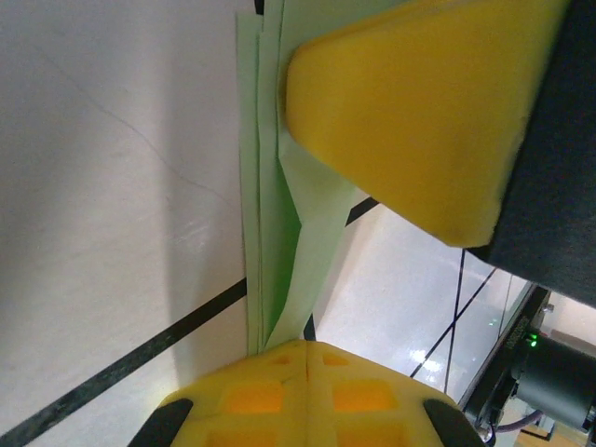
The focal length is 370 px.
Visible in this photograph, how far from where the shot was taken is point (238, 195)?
0.220 ft

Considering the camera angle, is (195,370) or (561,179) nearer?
(561,179)

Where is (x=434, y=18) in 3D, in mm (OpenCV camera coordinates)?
(17, -25, 44)

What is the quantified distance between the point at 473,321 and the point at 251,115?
211 millimetres

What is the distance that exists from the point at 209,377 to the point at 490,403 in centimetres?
31.0

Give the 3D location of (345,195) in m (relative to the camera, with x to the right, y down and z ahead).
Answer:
(0.011, -0.007, 0.087)

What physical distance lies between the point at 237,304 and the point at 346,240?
3.6 cm

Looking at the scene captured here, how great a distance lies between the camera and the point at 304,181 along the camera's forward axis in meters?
0.08

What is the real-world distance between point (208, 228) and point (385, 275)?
0.07 meters

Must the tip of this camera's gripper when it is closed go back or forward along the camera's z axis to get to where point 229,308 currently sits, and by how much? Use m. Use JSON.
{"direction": "back", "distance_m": 0.020}

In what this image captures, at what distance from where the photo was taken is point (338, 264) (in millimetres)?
97

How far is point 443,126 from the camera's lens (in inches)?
1.82

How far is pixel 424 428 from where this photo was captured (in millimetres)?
56

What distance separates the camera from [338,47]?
55mm

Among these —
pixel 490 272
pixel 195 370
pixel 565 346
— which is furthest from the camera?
pixel 565 346

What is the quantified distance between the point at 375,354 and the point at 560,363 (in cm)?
26.5

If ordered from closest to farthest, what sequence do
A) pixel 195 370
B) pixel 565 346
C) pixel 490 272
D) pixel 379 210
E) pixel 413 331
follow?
pixel 195 370
pixel 379 210
pixel 413 331
pixel 490 272
pixel 565 346

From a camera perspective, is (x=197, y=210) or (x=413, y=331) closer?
(x=197, y=210)

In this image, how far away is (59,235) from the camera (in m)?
0.05

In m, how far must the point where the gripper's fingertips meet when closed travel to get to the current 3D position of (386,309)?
0.04

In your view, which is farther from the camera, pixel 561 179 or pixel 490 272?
pixel 490 272

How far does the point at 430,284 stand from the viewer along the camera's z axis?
0.493 ft

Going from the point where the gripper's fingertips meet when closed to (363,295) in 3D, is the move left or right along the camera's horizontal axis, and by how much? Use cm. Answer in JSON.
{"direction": "right", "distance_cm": 1.9}

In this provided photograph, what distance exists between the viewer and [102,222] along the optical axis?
0.05m

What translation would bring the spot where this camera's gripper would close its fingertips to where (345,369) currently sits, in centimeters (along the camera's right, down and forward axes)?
(0.9, -0.5, -1.9)

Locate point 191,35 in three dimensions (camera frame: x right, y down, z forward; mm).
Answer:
(-15, -27, 53)

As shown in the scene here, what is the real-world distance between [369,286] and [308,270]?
34 mm
